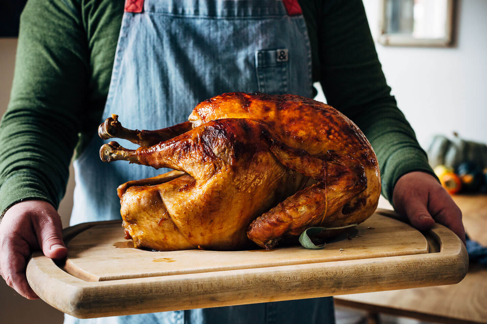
Can you estimate how wide the shirt cuff near column 402, row 168 actually is?
[A] 24 mm [B] 83 mm [C] 37 mm [D] 55 mm
[B]
How much does the wooden cutting board measure along its longest side?
[A] 490 mm [B] 225 mm [C] 104 mm
[A]
Depth estimate for the shirt cuff near column 402, row 168, please.
[A] 700 mm [B] 992 mm [C] 1405 mm
[B]
